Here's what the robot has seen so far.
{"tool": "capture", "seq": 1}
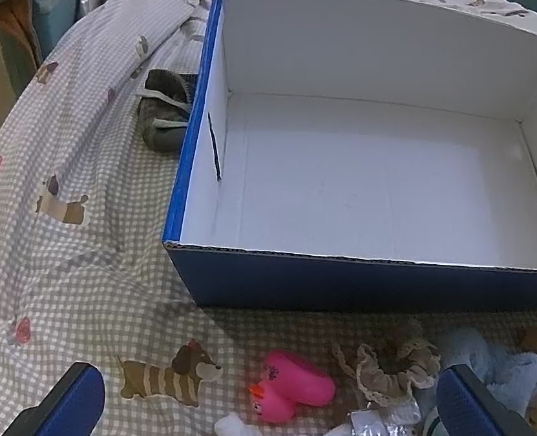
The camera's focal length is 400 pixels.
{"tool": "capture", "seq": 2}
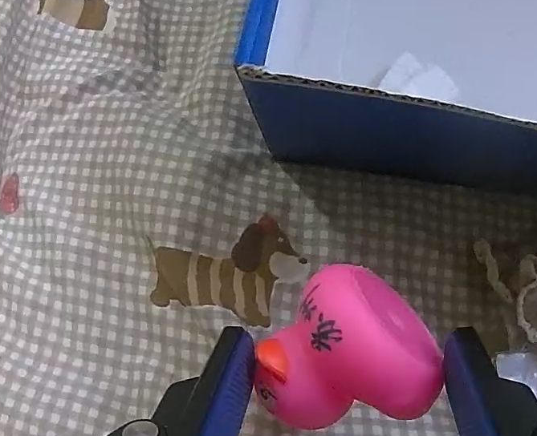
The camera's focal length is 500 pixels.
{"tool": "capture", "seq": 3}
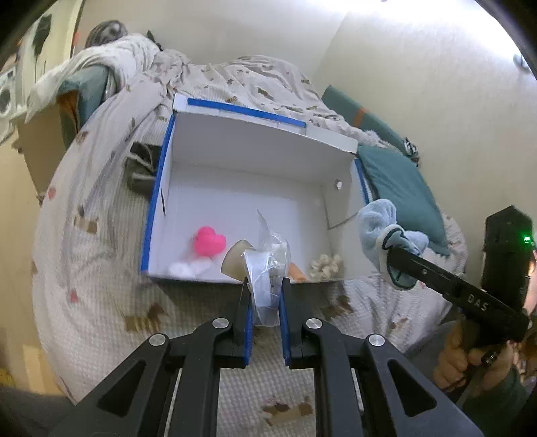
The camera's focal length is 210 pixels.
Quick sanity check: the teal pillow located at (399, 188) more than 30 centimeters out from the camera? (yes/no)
Yes
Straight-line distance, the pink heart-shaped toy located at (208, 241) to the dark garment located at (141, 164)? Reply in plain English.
Straight-line distance, the pink heart-shaped toy located at (208, 241) to the dark garment located at (141, 164): 24.0 centimeters.
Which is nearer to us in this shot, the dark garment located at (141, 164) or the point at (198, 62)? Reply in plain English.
Depth-wise, of the dark garment located at (141, 164) and the point at (198, 62), the nearer is the dark garment located at (141, 164).
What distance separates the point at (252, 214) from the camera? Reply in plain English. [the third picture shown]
The camera's distance to the point at (252, 214) comes out to 37.6 centimeters.
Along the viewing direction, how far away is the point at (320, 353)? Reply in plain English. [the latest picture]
The camera is separated from the point at (320, 353) by 6.4 centimeters.
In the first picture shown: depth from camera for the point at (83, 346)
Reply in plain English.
The depth of the point at (83, 346) is 25.0 centimeters.
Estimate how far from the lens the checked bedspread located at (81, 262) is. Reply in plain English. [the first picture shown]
From the lens, the checked bedspread located at (81, 262) is about 30.1 centimeters away.
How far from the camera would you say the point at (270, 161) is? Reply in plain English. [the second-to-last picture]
The estimated depth of the point at (270, 161) from the camera is 23.2 centimeters.
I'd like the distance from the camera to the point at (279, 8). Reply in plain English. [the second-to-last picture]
From the look of it, the point at (279, 8) is 14.3 centimeters from the camera.
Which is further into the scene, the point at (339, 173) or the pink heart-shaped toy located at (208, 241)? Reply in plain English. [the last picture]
Seen from the camera, of the point at (339, 173) and the pink heart-shaped toy located at (208, 241) the further one is the point at (339, 173).
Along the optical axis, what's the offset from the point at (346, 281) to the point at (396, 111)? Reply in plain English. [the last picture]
The depth of the point at (396, 111) exceeds that of the point at (346, 281) by 60.4 centimeters.
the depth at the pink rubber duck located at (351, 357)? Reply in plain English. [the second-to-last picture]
Looking through the camera, the pink rubber duck located at (351, 357) is about 10.5 centimeters away.
